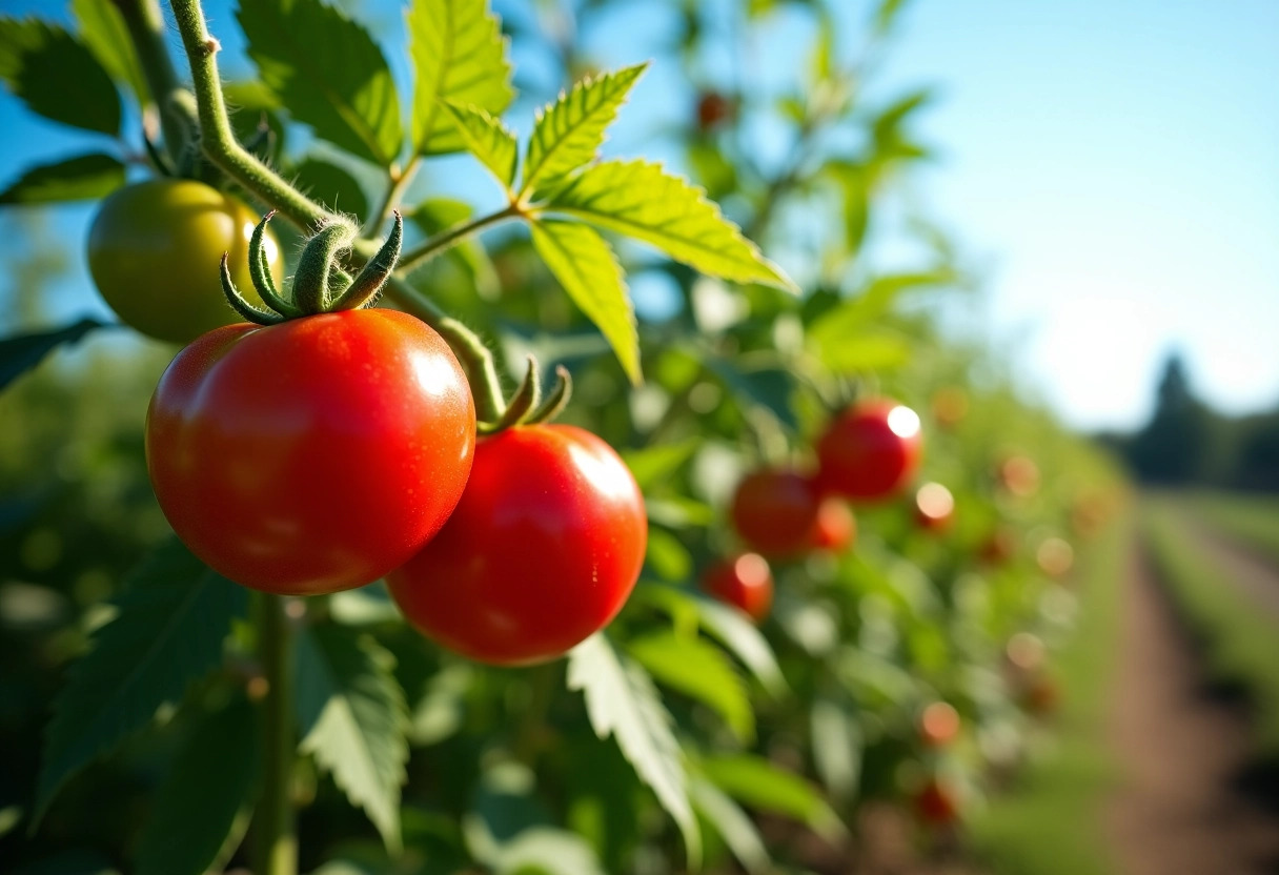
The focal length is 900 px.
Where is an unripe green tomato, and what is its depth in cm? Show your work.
Pixel: (173, 256)
Edge pixels: (88, 251), (280, 264)
Apparent span = sqrt((280 - 88)^2 + (264 - 251)^2) = 192 px
Actual span ≈ 4.5 cm
Depth = focal length * actual span / apparent span = 900 * 4.5 / 192 = 21.1 cm
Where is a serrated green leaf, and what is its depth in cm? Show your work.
Pixel: (138, 662)
Edge pixels: (36, 817), (210, 572)
Apparent span = sqrt((210 - 36)^2 + (817 - 572)^2) = 301 px
Actual span ≈ 7.6 cm
Depth = focal length * actual span / apparent span = 900 * 7.6 / 301 = 22.7 cm
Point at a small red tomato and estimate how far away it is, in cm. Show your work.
Pixel: (312, 448)
Edge pixels: (151, 481), (473, 412)
Apparent span = sqrt((473 - 151)^2 + (481 - 412)^2) = 329 px
Actual span ≈ 6.1 cm
Depth = focal length * actual span / apparent span = 900 * 6.1 / 329 = 16.7 cm
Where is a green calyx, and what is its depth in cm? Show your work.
Pixel: (313, 276)
Edge pixels: (225, 294), (398, 258)
Apparent span = sqrt((398 - 225)^2 + (294 - 258)^2) = 177 px
Actual span ≈ 3.4 cm
Depth = focal length * actual span / apparent span = 900 * 3.4 / 177 = 17.3 cm
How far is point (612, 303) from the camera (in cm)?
22.5
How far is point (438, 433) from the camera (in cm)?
17.3
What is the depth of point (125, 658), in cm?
23.0
